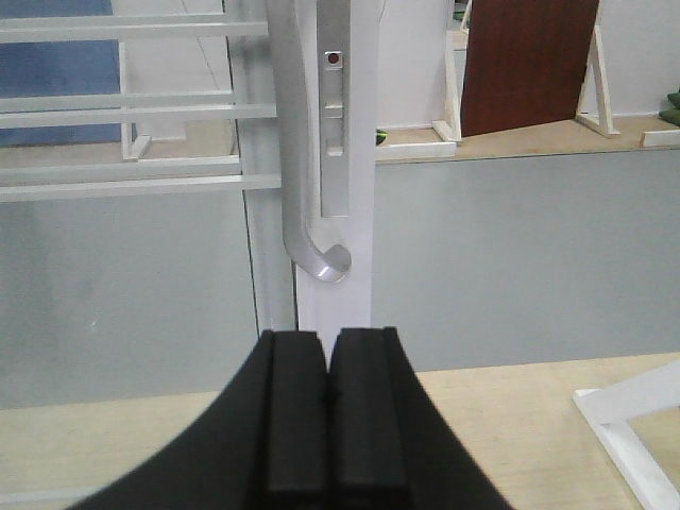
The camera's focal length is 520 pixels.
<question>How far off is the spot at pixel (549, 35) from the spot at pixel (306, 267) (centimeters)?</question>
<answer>The 3D distance between the spot at pixel (306, 267) and the spot at pixel (549, 35) comes to 292.4 cm.</answer>
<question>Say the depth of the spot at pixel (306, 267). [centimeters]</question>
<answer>The spot at pixel (306, 267) appears at a camera distance of 47.9 cm.</answer>
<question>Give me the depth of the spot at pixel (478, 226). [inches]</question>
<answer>The distance between the lens and the spot at pixel (478, 226) is 83.5 in.</answer>
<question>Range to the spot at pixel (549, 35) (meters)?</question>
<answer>The spot at pixel (549, 35) has a depth from the camera of 2.879 m.</answer>
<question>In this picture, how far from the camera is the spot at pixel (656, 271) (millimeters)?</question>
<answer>The distance between the lens and the spot at pixel (656, 271) is 1816 mm.</answer>
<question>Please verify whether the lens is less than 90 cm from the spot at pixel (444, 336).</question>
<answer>no</answer>
